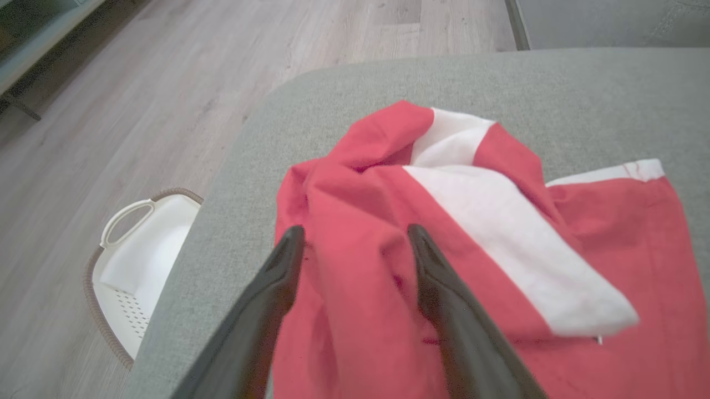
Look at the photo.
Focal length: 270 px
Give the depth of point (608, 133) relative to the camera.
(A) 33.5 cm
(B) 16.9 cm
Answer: B
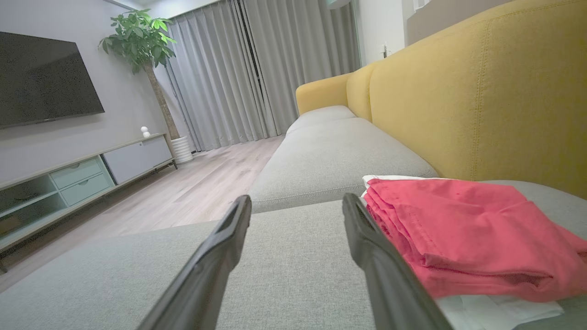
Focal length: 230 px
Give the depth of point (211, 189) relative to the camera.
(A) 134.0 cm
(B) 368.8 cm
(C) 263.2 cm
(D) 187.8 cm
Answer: D
